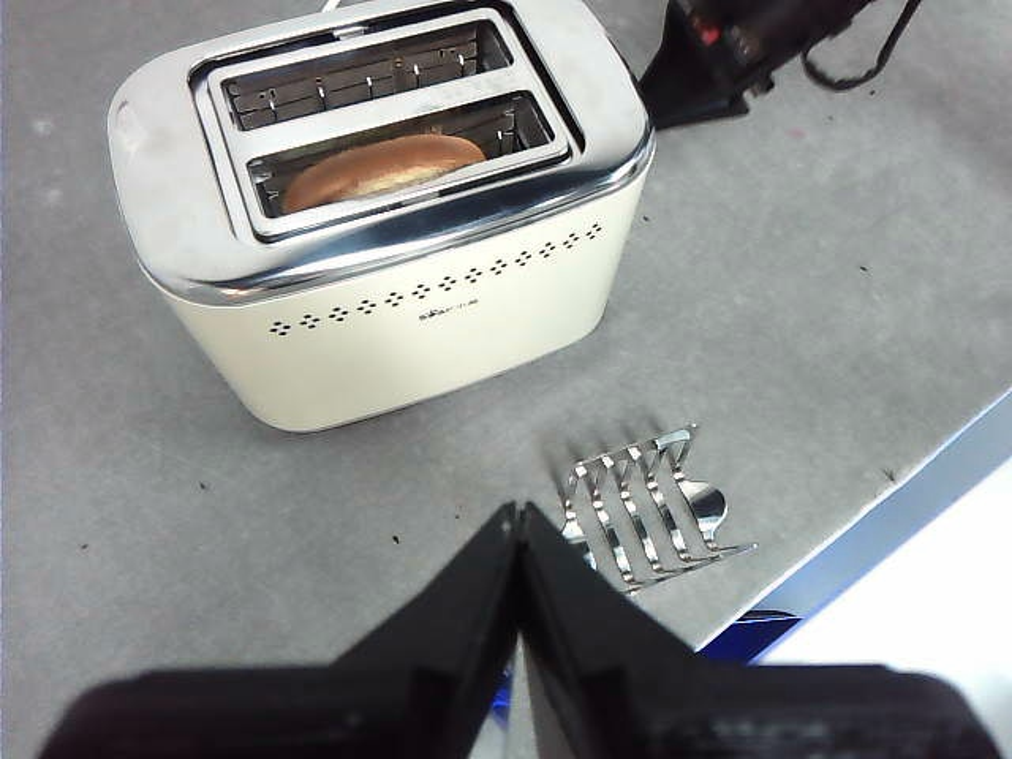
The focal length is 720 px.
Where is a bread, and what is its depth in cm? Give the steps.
Pixel: (391, 165)
Endpoints: (287, 188), (476, 145)
Apparent size = √((476 - 287)² + (188 - 145)²) = 194 px
Real size ≈ 8.9 cm
Depth = focal length × real size / apparent size = 720 × 8.9 / 194 = 33.0 cm
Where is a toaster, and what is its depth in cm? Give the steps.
Pixel: (339, 312)
Endpoints: (143, 270), (651, 125)
Apparent size = √((651 - 143)² + (270 - 125)²) = 528 px
Real size ≈ 23.7 cm
Depth = focal length × real size / apparent size = 720 × 23.7 / 528 = 32.3 cm
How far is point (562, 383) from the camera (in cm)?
48.5
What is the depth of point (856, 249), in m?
0.55
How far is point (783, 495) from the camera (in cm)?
46.1
